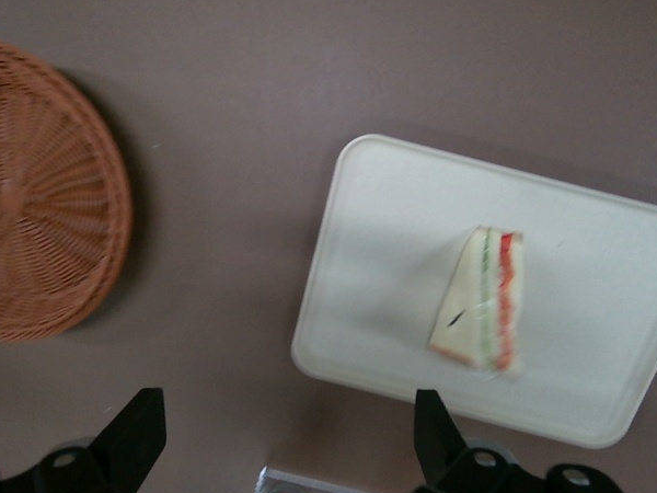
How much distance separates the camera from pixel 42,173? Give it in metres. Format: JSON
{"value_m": 0.441}
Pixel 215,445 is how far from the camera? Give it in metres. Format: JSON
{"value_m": 0.513}
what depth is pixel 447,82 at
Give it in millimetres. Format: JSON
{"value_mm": 410}
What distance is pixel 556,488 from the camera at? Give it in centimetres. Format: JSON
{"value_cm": 9.1}
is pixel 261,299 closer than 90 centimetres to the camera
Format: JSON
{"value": true}
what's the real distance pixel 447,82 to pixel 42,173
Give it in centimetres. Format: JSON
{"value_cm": 42.2}
